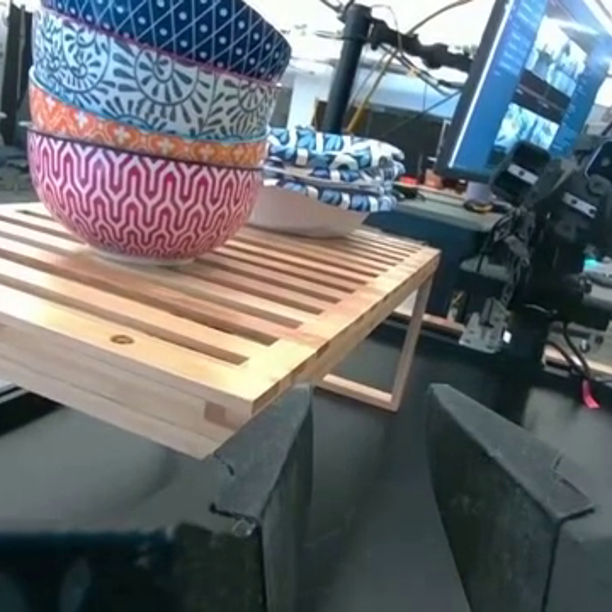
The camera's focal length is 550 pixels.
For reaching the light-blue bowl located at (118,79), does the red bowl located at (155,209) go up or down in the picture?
up
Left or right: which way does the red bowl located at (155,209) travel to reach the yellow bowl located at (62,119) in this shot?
left
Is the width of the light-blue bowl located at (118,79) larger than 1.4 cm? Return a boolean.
true
